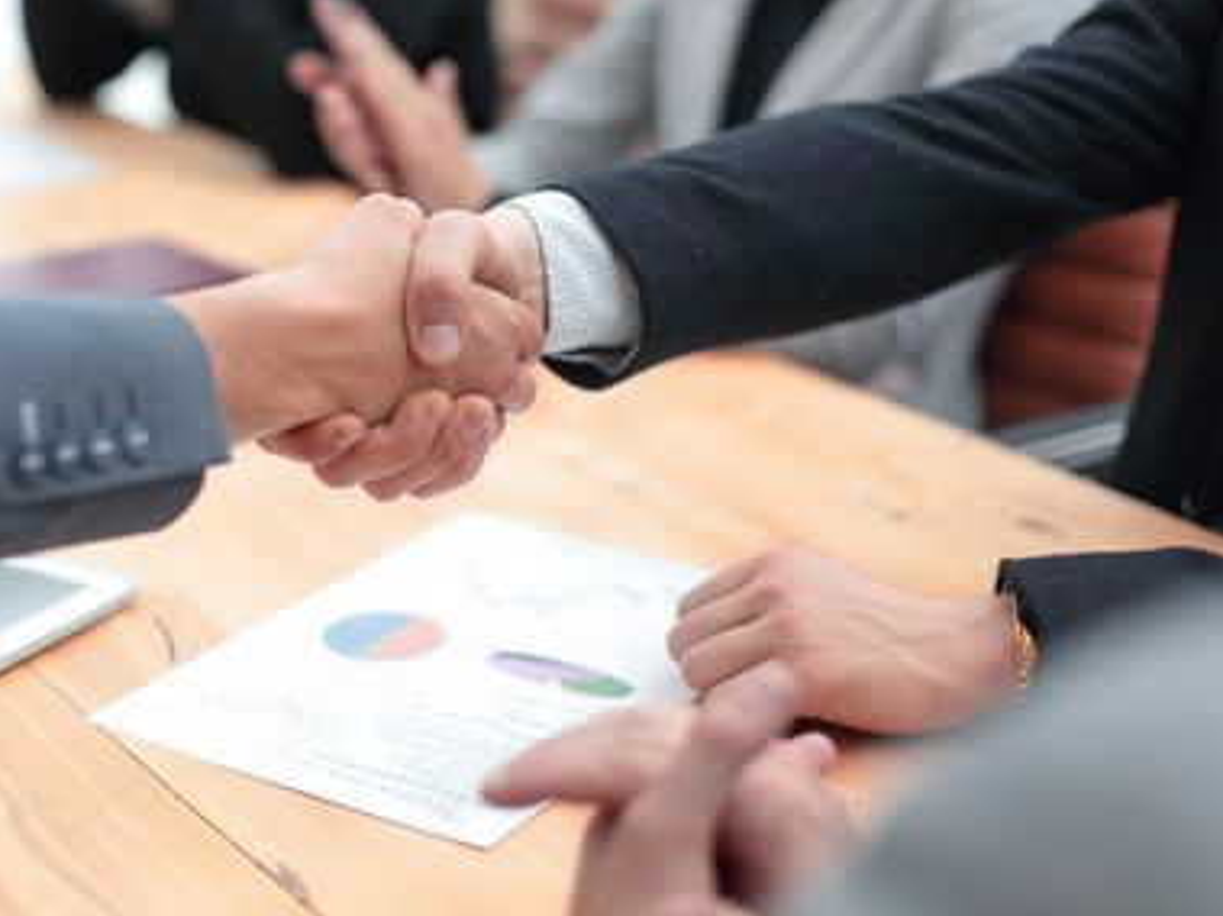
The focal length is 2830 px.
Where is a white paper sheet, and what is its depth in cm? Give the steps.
Position in the image: (424, 672)
Endpoints: (101, 724), (701, 575)
Span in pixels = √((701 − 101)² + (724 − 575)²) = 618 px
True span ≈ 27.7 cm
Distance from the camera = focal length × true span ÷ span in pixels = 2830 × 27.7 ÷ 618 = 126.8 cm
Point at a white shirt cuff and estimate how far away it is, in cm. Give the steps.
Position in the image: (582, 285)
Endpoints: (546, 191), (617, 372)
Span in pixels = √((617 − 546)² + (372 − 191)²) = 194 px
True span ≈ 9.9 cm
Distance from the camera = focal length × true span ÷ span in pixels = 2830 × 9.9 ÷ 194 = 144.4 cm
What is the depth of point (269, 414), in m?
1.30
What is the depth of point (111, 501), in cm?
117.1
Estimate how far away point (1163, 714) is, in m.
0.77
